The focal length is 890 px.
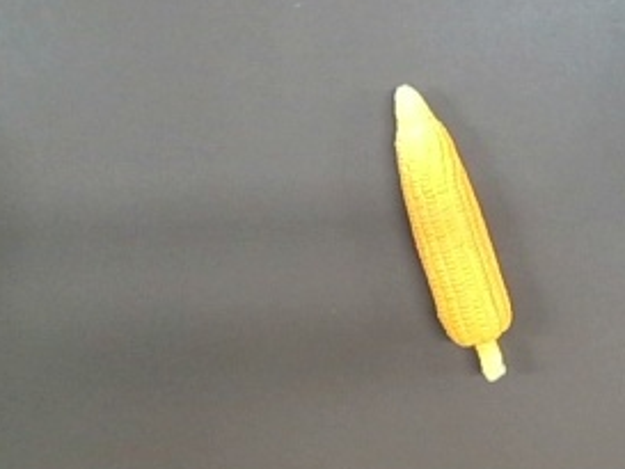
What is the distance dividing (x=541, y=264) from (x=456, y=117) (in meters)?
0.118

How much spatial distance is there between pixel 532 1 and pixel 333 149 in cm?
17.0

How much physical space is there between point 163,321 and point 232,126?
15.0cm

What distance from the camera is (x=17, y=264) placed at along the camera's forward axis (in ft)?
2.233

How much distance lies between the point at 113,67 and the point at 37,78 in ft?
0.178

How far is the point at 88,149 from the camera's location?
655 millimetres

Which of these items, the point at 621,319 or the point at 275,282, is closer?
the point at 621,319

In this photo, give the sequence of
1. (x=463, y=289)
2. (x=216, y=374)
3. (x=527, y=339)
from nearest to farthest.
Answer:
(x=463, y=289) < (x=527, y=339) < (x=216, y=374)

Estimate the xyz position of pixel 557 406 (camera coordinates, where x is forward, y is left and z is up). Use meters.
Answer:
(0.622, -0.176, -0.124)

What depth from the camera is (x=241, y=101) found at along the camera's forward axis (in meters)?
0.627

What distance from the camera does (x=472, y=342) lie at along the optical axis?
0.591 m

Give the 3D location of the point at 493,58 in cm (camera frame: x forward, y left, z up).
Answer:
(58.8, -12.2, 11.9)

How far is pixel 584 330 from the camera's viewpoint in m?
0.608

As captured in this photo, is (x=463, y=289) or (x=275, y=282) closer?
(x=463, y=289)

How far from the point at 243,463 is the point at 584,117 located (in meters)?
0.353

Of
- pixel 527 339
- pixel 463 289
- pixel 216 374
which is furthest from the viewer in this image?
pixel 216 374

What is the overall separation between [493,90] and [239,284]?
0.743ft

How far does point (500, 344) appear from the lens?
0.622 m

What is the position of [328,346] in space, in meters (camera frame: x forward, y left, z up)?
(0.647, -0.013, -0.080)

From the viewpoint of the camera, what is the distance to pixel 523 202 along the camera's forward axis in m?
0.601

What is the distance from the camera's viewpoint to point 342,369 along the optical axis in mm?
648

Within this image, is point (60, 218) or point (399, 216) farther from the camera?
point (60, 218)

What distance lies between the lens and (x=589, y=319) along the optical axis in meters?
0.606
